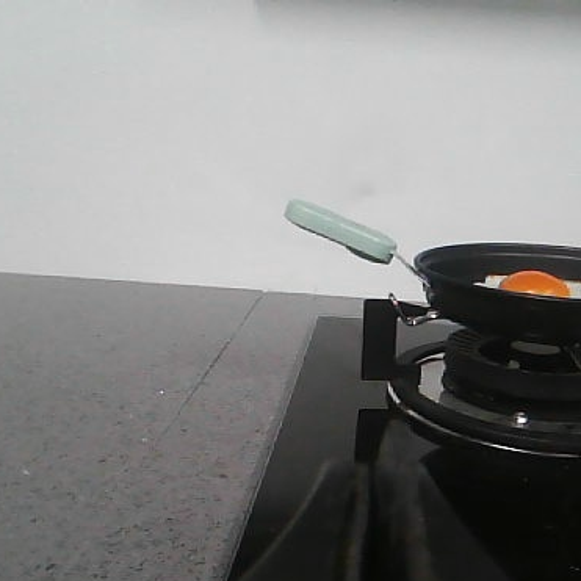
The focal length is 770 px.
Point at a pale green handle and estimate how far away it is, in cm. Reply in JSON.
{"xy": [320, 220], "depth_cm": 41.6}
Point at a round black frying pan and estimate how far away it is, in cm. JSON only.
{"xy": [472, 265], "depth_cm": 50.4}
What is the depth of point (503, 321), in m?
0.391
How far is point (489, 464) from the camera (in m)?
0.388
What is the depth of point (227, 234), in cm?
73.2
